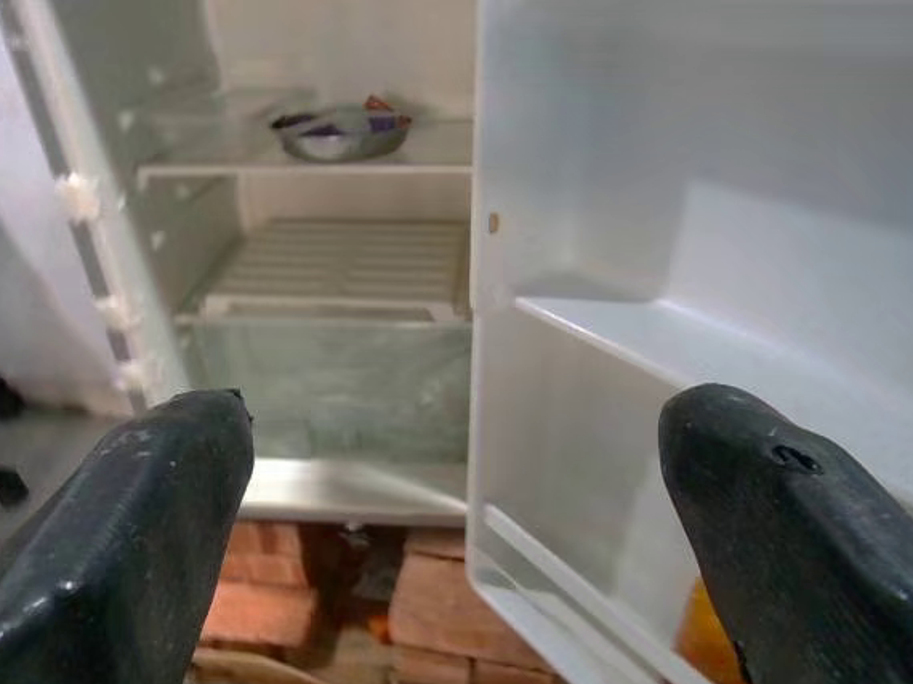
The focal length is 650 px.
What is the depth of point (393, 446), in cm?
91.2
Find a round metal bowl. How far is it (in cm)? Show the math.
Position in the image: (337, 130)
Edges: (283, 145), (412, 121)
Size in pixels = √((412 − 283)² + (145 − 121)²) = 131 px
Actual size ≈ 14.5 cm
Distance from the camera = focal length × actual size ÷ size in pixels = 650 × 14.5 ÷ 131 = 71.9 cm
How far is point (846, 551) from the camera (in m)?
0.061
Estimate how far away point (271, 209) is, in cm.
97.6
